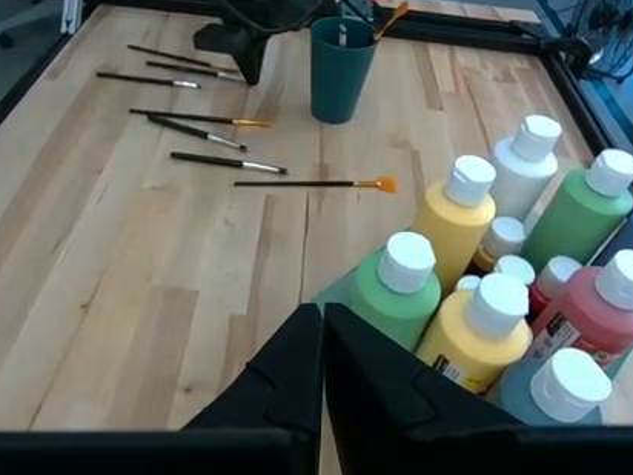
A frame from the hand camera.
depth from camera for the point at (x=197, y=19) ~0.787 meters
Estimate the distance from the camera to the point at (x=515, y=165). ~0.381 meters
What's the range from the camera to the point at (x=595, y=176)? ~0.362 meters
